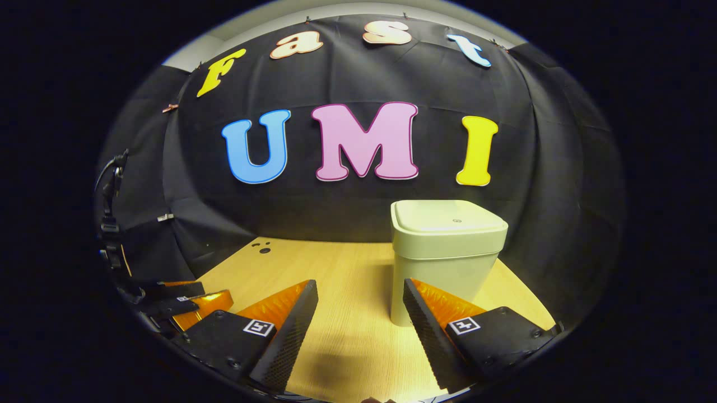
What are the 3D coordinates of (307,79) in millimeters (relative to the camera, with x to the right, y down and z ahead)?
(-180, -517, 464)

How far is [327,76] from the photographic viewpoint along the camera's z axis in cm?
46.1

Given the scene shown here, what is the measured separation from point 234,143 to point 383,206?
663 mm

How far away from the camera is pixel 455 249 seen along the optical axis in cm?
22.2

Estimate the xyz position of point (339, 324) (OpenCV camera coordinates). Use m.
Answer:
(-0.046, 0.326, 0.351)

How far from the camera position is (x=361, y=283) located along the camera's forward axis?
522 millimetres

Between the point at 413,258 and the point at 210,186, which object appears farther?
the point at 210,186

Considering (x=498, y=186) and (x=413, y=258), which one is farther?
(x=498, y=186)

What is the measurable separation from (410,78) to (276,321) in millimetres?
705

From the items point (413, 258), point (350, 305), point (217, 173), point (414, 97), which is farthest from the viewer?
point (217, 173)

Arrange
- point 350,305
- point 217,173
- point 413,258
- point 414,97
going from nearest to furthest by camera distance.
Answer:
point 413,258, point 350,305, point 414,97, point 217,173

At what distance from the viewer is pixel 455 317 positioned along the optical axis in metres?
0.08

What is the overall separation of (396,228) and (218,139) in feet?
2.66

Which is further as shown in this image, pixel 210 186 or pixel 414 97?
pixel 210 186

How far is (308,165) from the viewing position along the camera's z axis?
2.009 ft

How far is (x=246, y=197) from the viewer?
69.4cm

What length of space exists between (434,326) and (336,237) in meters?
0.74

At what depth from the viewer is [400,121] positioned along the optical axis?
1.667 feet

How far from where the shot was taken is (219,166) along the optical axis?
610mm

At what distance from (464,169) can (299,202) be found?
0.64m

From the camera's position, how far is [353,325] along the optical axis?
34.9cm

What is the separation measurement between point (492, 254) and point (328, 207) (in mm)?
591

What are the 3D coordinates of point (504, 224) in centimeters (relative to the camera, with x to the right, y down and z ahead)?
(23.8, 3.1, 21.9)
